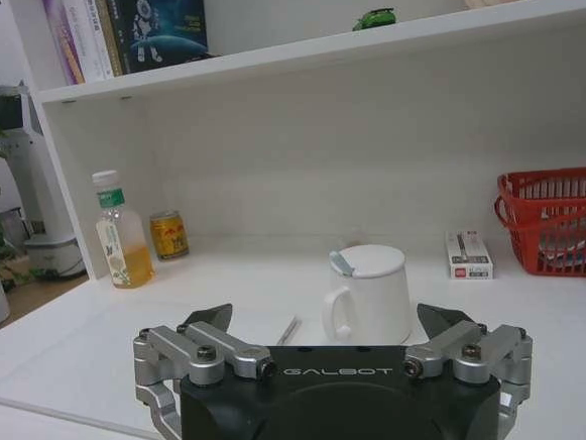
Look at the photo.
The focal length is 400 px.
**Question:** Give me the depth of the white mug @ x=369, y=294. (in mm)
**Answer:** Approx. 417 mm.

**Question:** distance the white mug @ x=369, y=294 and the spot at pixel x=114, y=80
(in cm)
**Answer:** Approx. 48 cm.

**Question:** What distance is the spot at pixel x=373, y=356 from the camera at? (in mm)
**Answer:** Approx. 140 mm.

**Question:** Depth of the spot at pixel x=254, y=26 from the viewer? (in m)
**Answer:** Approx. 0.74 m.

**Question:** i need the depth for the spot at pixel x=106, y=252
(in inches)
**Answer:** Approx. 27 in.

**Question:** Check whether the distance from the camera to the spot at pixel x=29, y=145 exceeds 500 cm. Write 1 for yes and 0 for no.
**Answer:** 0

